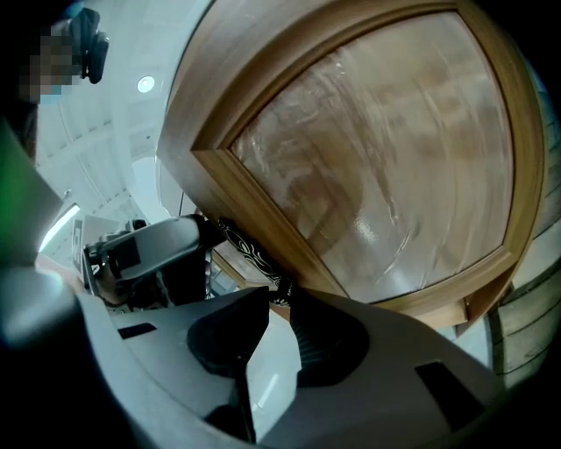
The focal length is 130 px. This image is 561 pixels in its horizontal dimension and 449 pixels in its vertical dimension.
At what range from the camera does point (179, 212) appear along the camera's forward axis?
0.817 ft
